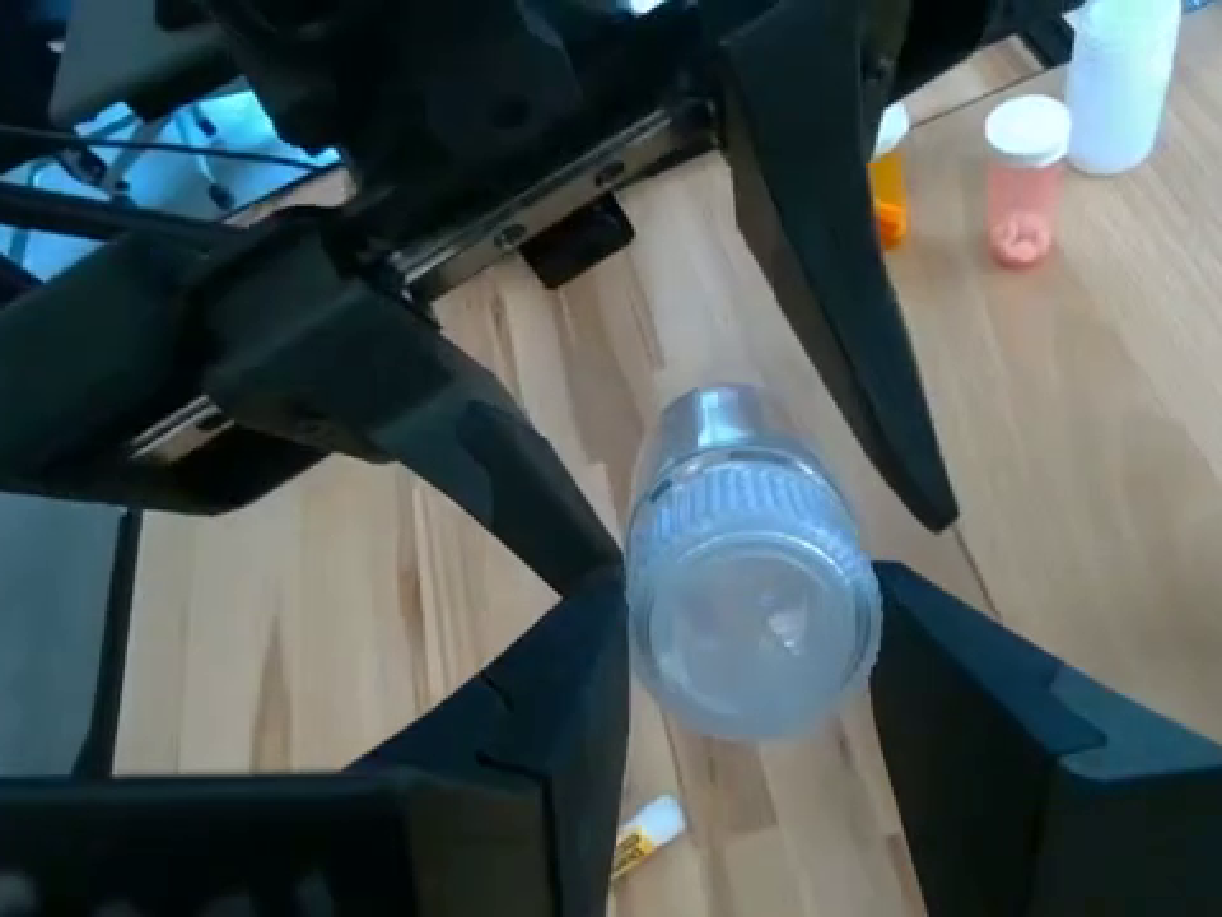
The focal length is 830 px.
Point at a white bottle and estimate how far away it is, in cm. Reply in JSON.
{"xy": [1123, 54], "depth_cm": 28.4}
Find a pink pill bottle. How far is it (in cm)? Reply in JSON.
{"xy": [1027, 126], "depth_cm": 27.0}
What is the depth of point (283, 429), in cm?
13.4
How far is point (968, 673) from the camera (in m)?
0.074
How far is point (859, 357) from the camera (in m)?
0.130
